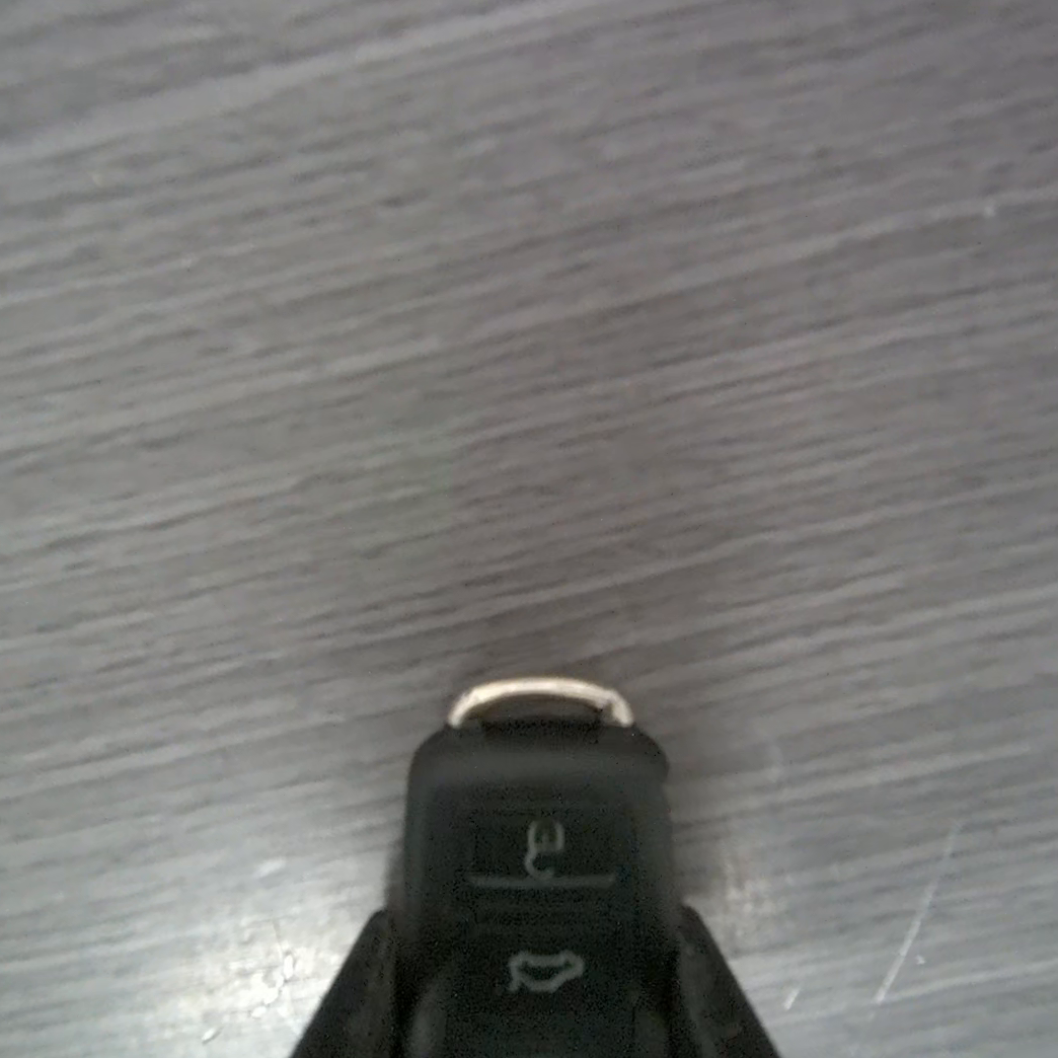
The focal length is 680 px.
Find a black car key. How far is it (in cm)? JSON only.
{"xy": [538, 893], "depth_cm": 7.5}
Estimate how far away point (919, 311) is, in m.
0.083
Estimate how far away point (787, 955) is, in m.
0.097
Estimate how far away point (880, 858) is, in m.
0.095
